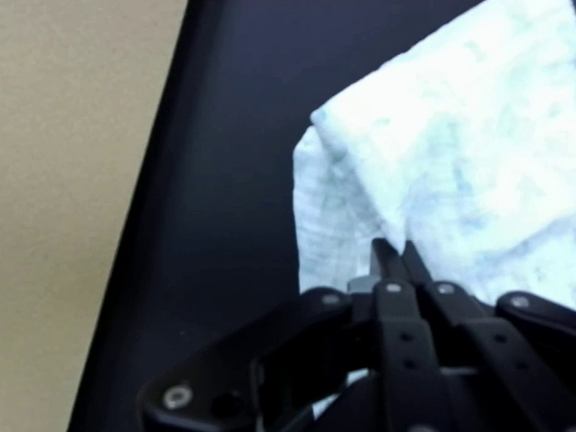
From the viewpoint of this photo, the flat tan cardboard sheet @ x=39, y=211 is 8.1 inches away.
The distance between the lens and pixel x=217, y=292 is 8.3 inches.
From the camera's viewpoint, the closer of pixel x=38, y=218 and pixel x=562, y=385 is pixel x=562, y=385.
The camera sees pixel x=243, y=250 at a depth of 8.1 inches.
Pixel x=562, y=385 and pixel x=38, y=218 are 8.1 inches apart.
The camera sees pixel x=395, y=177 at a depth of 6.0 inches.
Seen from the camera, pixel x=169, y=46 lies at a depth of 7.4 inches.
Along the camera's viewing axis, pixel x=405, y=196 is 6.2 inches out.
